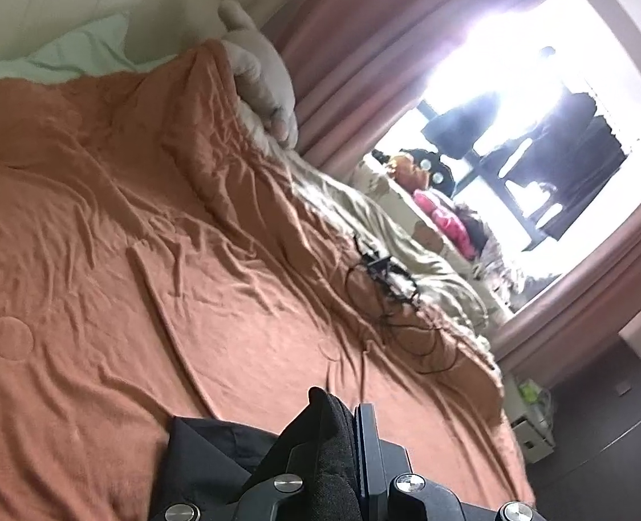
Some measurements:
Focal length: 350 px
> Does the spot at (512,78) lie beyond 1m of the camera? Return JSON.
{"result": true}
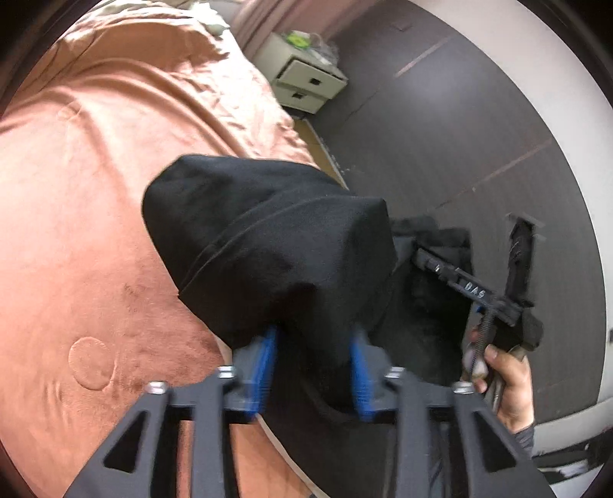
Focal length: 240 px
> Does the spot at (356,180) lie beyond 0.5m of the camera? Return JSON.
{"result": true}
